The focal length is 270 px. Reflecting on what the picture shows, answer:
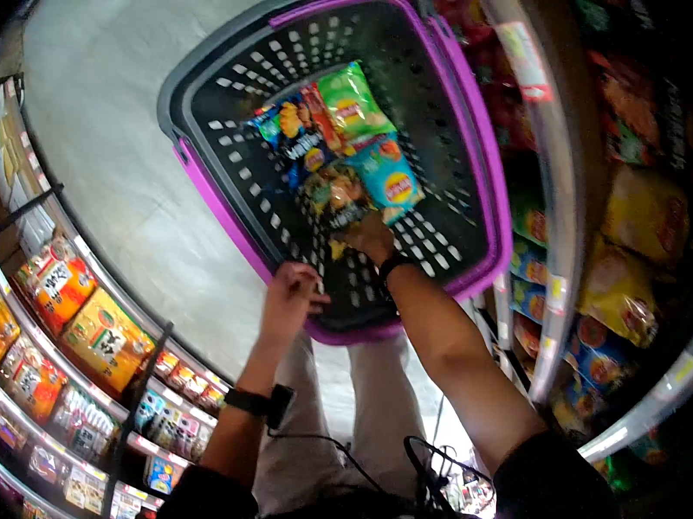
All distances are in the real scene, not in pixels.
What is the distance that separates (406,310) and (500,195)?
0.25 meters

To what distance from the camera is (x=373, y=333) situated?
525 millimetres

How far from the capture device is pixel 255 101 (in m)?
0.63

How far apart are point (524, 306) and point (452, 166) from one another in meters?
0.42

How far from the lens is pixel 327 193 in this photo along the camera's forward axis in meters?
0.65

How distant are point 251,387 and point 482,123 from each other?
19.63 inches

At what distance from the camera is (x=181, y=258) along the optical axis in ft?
2.86

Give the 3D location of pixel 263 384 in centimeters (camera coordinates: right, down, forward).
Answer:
(-11.2, 17.0, 32.1)

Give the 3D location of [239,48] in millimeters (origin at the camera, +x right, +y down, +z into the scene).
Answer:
(-146, -300, 262)

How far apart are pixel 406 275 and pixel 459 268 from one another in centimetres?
19.7

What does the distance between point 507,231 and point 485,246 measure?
6.3 cm

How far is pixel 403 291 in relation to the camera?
36.1 cm

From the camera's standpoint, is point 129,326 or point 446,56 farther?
point 129,326

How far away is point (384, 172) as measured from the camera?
633mm

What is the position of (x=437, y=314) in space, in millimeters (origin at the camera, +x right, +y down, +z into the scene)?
(107, 65, 297)

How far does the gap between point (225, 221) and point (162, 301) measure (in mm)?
916

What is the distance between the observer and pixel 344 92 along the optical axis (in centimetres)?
57.9

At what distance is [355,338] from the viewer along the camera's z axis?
0.52m

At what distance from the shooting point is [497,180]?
1.192 ft
